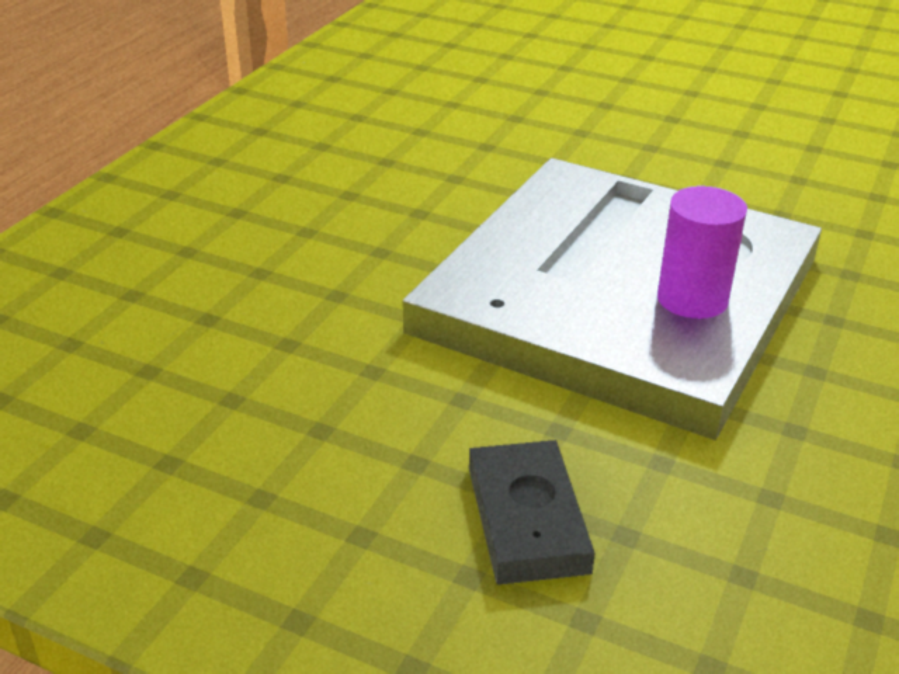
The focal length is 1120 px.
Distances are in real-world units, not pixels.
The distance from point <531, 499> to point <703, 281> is 6.6 inches.
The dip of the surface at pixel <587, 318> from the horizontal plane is 0 degrees.
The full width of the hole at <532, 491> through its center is 0.9 inches.
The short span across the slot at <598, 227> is 1.0 inches.
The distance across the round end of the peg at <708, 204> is 1.6 inches.
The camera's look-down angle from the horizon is 37 degrees.
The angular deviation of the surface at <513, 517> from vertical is 90 degrees.
